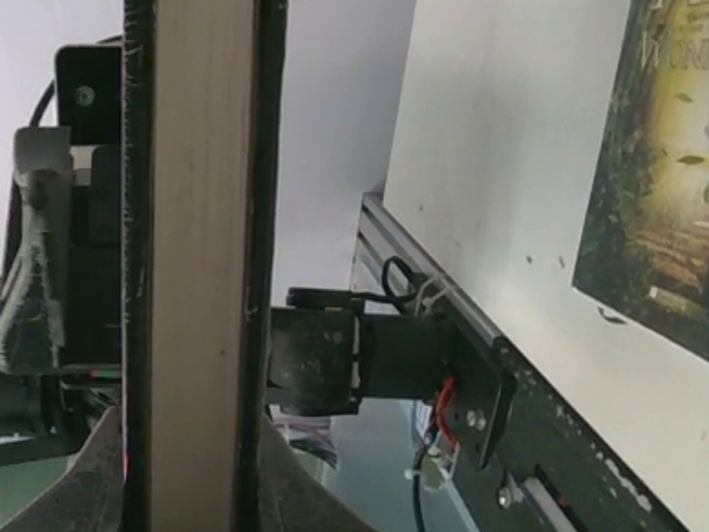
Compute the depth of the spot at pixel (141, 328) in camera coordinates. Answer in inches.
The depth is 3.5 inches.
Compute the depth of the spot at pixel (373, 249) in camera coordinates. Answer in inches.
The depth is 32.5 inches.
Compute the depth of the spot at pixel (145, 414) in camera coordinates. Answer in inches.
The depth is 3.6 inches.
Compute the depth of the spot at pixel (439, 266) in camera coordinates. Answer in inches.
The depth is 25.8 inches.
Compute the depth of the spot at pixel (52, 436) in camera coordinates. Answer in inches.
The depth is 13.8 inches.
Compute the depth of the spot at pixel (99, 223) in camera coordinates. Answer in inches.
The depth is 11.2 inches.
